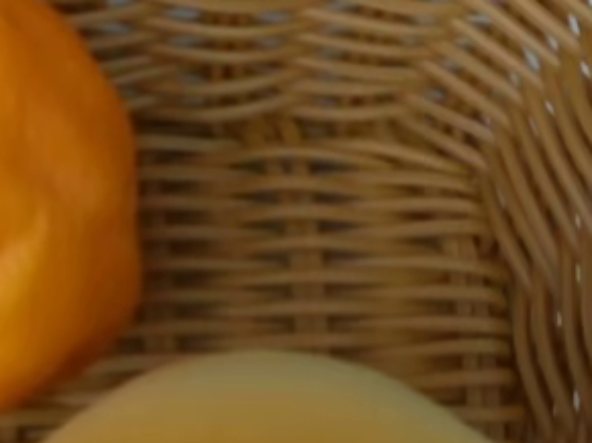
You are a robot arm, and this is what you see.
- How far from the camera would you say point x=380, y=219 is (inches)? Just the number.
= 9
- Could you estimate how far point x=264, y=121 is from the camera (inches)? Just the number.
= 9
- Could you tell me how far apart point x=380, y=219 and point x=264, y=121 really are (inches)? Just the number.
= 1
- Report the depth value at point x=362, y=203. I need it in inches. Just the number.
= 9
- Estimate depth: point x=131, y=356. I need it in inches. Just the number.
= 9
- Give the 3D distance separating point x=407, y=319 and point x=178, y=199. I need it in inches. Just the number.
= 2
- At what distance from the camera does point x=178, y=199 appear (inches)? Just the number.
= 9
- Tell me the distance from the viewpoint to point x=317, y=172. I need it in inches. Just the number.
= 9
